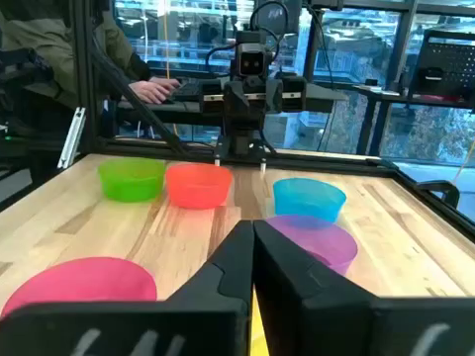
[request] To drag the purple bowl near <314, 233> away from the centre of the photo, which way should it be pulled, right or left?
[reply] Right
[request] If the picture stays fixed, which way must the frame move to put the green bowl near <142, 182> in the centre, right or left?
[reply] Left
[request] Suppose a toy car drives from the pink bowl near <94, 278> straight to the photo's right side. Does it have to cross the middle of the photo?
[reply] Yes
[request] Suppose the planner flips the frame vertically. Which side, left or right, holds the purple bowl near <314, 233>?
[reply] Right
